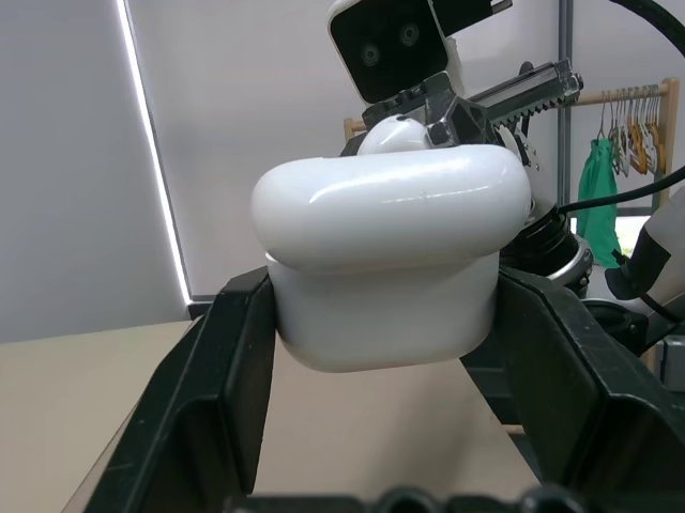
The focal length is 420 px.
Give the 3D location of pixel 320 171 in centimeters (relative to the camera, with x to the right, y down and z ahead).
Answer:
(-0.4, -1.6, 7.7)

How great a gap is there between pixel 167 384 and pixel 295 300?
0.033 meters

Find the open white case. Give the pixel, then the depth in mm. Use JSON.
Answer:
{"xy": [392, 257], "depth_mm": 77}

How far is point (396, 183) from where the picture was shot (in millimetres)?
74

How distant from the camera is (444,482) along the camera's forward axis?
0.985 ft

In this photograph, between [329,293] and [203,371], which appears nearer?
[203,371]

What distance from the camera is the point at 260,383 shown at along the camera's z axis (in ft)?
0.259

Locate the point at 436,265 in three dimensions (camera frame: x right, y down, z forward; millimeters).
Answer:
(19, 1, 85)

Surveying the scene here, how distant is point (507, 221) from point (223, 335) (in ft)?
0.174

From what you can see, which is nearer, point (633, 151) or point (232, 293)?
point (232, 293)

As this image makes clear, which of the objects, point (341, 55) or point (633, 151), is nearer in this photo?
point (341, 55)

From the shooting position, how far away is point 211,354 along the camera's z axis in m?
0.065

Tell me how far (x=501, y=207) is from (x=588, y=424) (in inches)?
1.44

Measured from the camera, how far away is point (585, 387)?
2.40 inches

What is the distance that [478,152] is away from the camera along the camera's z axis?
7.8cm

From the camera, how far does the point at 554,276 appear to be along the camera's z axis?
30.1cm

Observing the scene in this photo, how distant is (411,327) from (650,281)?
1.069ft

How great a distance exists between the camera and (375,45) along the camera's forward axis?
16.4 cm
